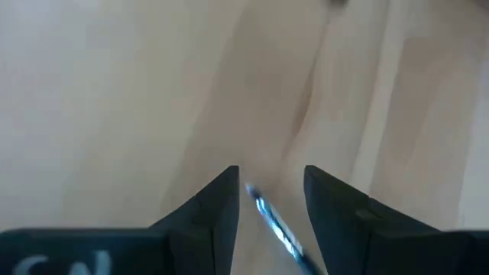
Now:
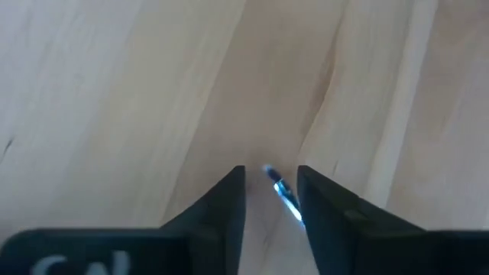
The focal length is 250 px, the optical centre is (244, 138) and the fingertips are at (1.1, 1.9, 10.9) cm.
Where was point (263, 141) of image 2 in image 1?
[249, 154]
